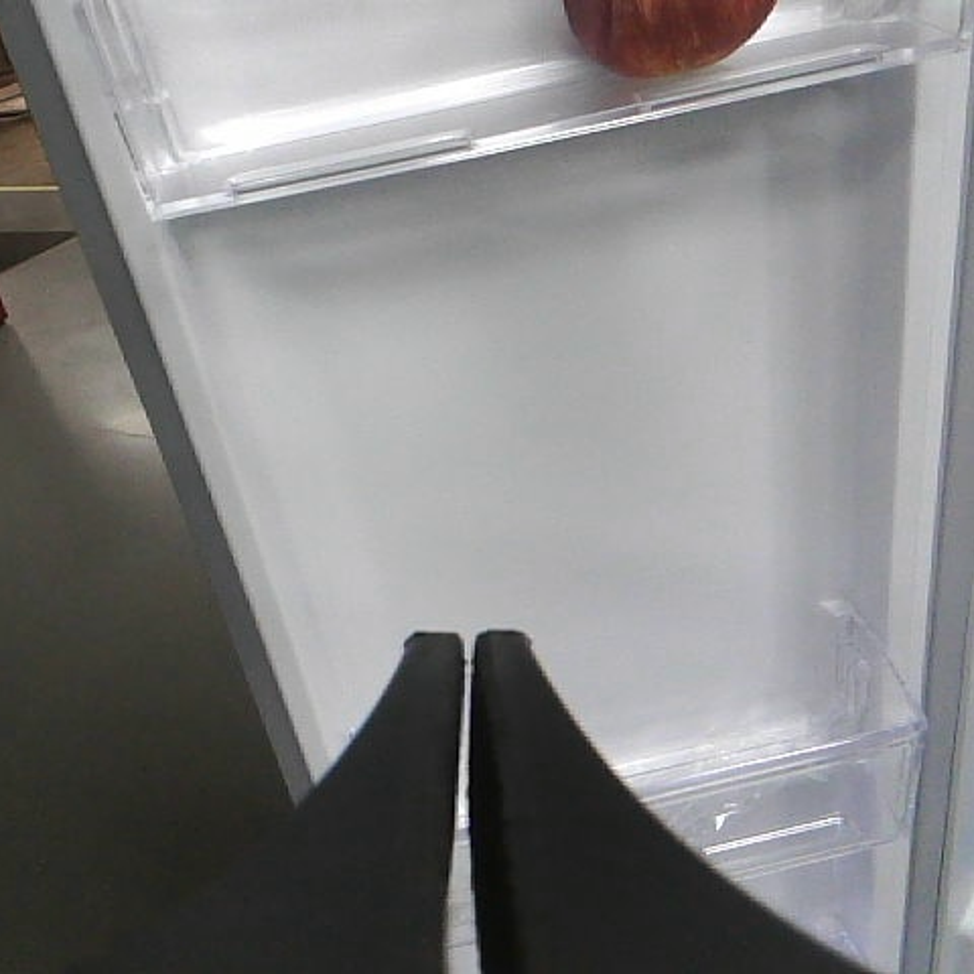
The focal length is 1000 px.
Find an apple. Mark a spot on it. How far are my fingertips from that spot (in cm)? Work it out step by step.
Where the fingertips would meet: at (460, 714), depth ≈ 12.0 cm
Apple: at (666, 31), depth ≈ 31.0 cm
Ahead = object depth − fingertip depth = 31.0 − 12.0 = 19.0 cm
Right of the fingertips ≈ 6.3 cm
Down from the fingertips ≈ -16.3 cm
Distance = √(ahead² + right² + down²) = √(19.0² + 6.3² + (-16.3)²) = 25.8 cm
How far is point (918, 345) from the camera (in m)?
0.429
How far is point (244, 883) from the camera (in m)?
0.069
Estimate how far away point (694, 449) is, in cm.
44.7
